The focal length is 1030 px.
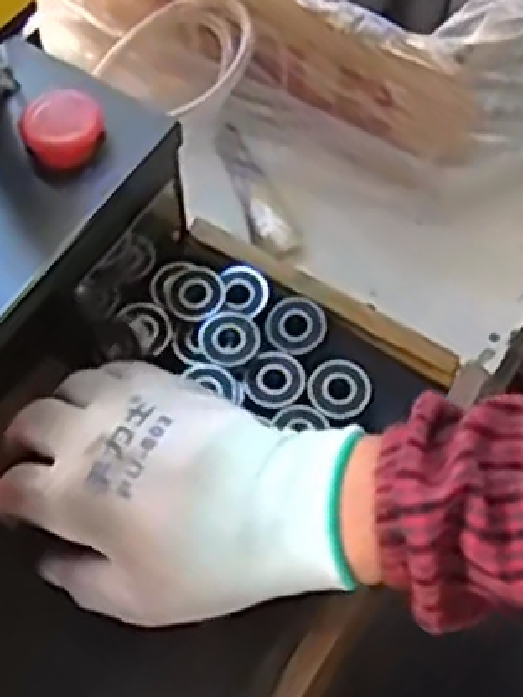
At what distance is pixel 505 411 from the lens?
0.407 meters

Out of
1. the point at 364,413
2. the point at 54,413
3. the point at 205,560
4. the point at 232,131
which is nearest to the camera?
the point at 205,560

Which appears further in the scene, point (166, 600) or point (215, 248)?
point (215, 248)

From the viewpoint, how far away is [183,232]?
1.838 ft

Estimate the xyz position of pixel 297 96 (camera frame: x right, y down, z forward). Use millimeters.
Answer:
(21, -148, 597)

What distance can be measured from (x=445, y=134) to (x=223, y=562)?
26.8 cm

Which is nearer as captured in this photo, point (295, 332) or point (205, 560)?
point (205, 560)

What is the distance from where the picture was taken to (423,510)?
14.72 inches

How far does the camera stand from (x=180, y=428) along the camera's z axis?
434mm

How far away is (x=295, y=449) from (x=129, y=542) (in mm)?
77

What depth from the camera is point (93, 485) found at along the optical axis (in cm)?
42.0

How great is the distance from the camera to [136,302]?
54.3 cm

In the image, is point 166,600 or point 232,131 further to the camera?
point 232,131

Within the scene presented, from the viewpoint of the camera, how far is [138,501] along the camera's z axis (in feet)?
1.371

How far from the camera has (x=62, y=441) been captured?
44.9cm

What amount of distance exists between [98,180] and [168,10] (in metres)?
0.148

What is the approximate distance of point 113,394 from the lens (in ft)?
1.502

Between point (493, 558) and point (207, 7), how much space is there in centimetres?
34.5

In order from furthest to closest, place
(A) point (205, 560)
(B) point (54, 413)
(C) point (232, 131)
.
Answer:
(C) point (232, 131)
(B) point (54, 413)
(A) point (205, 560)

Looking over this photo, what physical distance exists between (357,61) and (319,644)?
288mm

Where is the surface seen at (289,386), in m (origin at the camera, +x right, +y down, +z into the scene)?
(0.014, 0.019, 0.524)

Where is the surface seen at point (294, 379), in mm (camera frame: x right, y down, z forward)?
(16, 15, 526)

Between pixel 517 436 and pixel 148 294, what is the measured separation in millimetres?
226
